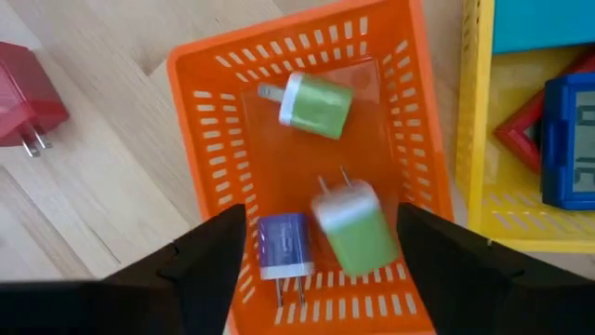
Compute the depth of point (138, 27) in camera coordinates. Reply in plain English.

From where the picture was taken, point (138, 27) is about 20.1 cm away.

Length of the straight line joining the orange bin seen at (210, 139) and point (486, 276)? Reply in plain English.

From the orange bin seen at (210, 139) to point (486, 276) it is 13.3 cm.

what depth is point (33, 259) at
Reply in plain English.

In camera coordinates, point (33, 259) has a depth of 24.3 cm.

depth from camera for point (546, 76)
Reply in plain English.

Relative to the camera, point (546, 76) sits at a depth of 16.1 cm.

Tell me the distance between the camera and the orange bin seen at (210, 139). Reply in plain English.

The distance from the camera to the orange bin seen at (210, 139) is 15.8 cm.

